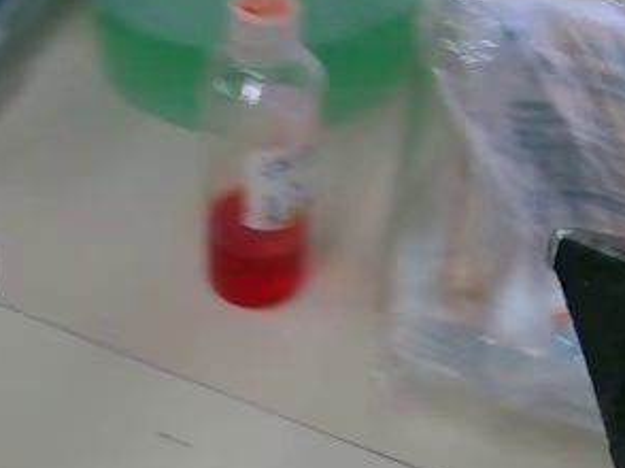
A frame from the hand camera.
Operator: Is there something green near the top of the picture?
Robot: Yes, there is a green object near the top.
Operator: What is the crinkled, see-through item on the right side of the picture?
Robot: A clear plastic bag
Operator: Distance of the small red-filled dropper bottle at pixel (x=258, y=158) from the lens? Say it as you would aloud.
Robot: Ten inches
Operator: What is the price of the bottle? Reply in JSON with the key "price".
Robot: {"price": "can't tell from the photo"}
